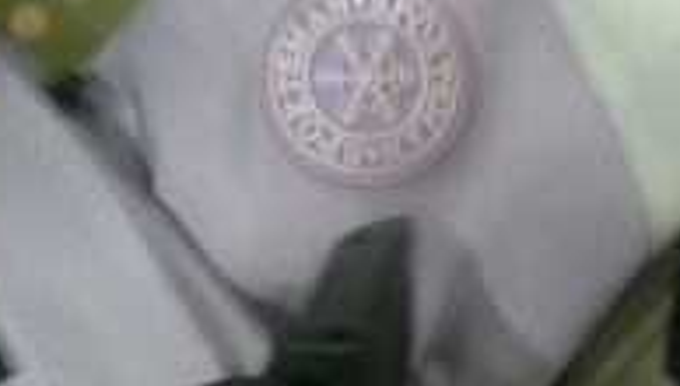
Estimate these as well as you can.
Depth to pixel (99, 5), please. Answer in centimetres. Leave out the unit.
21.7

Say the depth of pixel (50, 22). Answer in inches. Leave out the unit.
8.3

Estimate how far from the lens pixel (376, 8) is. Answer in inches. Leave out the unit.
3.7

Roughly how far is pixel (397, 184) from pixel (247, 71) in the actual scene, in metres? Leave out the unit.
0.023

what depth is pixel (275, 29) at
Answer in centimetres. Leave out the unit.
9.8

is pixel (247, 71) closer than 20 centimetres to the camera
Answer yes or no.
yes

